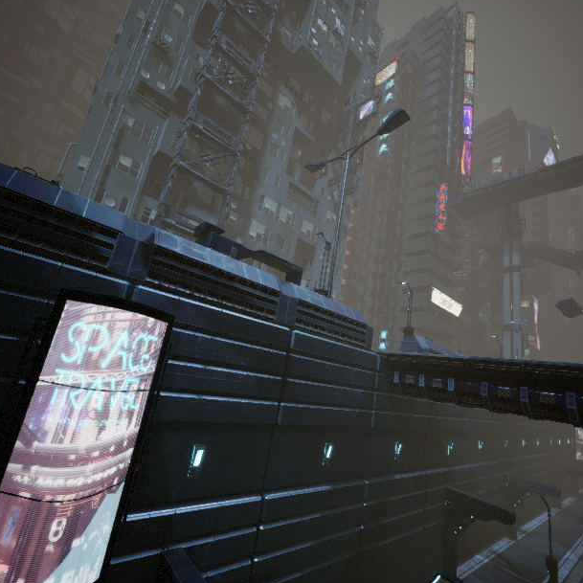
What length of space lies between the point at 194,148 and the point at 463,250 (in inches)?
2408

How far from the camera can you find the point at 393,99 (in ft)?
190

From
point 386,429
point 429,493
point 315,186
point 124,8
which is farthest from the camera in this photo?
point 124,8

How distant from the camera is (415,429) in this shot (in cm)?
1766

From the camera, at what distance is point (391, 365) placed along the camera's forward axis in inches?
622

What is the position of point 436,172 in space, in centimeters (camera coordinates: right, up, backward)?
(2374, 1941, -5018)

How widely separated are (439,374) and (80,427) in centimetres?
1381

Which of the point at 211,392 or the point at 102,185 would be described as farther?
the point at 102,185

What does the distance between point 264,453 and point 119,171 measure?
69.3ft

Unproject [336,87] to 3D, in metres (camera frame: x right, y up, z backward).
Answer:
(5.15, 23.14, -35.03)

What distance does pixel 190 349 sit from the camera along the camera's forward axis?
9.50m

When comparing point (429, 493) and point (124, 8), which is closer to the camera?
point (429, 493)

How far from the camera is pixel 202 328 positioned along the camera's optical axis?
32.3 feet

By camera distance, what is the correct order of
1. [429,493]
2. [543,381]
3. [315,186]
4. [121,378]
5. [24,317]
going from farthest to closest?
[315,186] > [429,493] > [543,381] > [121,378] > [24,317]

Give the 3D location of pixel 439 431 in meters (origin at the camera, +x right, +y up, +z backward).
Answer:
(9.73, -9.17, -19.84)

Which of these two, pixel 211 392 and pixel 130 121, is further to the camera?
pixel 130 121

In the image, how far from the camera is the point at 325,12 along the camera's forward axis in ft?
113

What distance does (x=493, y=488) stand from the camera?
24.4 meters

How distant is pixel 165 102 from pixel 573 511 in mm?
61209

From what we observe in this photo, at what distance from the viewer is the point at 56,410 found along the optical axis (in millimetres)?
7311

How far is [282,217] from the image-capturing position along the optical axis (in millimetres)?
31479

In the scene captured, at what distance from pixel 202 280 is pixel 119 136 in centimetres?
1818

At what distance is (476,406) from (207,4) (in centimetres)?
3569
